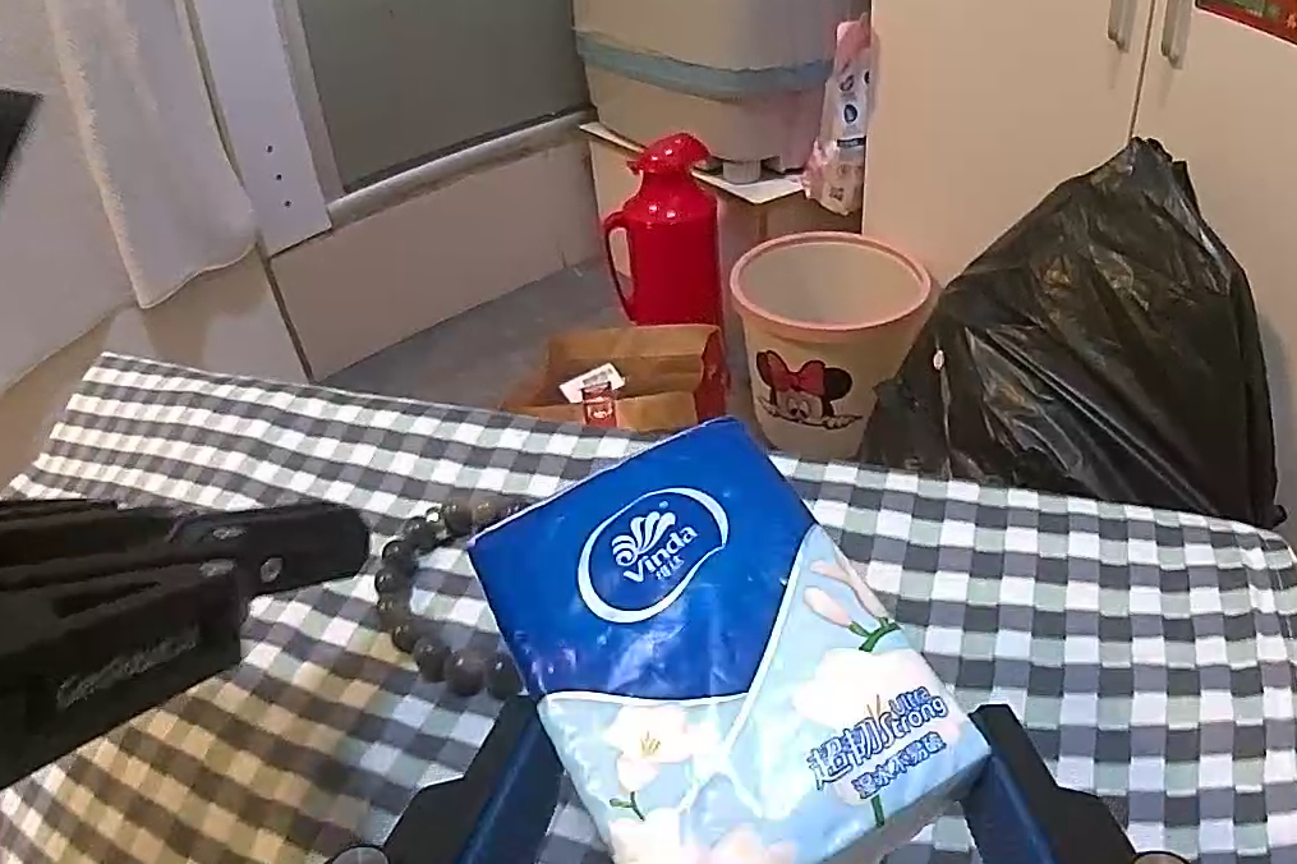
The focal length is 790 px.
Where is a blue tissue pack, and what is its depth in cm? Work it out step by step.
Pixel: (744, 720)
Edges: (564, 764), (874, 598)
Span in the image = sqrt((874 - 564)**2 + (764 - 598)**2) = 352 px
Actual span ~ 5.0 cm
Distance = focal length * actual span / span in the image = 790 * 5.0 / 352 = 11.2 cm
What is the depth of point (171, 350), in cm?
95.5
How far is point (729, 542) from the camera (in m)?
0.120
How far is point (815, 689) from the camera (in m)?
0.105
